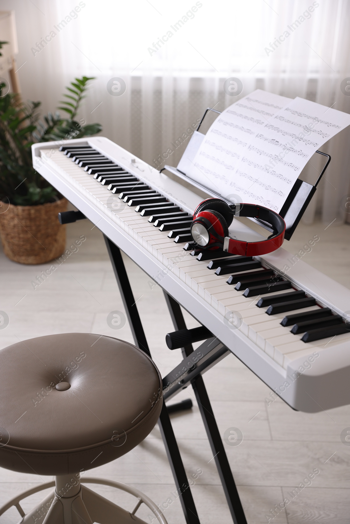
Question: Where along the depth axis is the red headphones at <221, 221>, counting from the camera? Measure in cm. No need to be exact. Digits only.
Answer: 130

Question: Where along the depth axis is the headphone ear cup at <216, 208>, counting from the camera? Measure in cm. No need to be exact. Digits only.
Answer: 135

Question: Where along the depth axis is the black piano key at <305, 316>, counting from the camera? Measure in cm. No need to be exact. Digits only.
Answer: 115

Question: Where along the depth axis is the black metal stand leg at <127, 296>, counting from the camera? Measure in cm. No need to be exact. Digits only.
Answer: 167

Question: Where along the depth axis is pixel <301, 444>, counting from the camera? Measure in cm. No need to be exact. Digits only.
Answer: 184

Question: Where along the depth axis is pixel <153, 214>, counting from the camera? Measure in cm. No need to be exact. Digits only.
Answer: 149

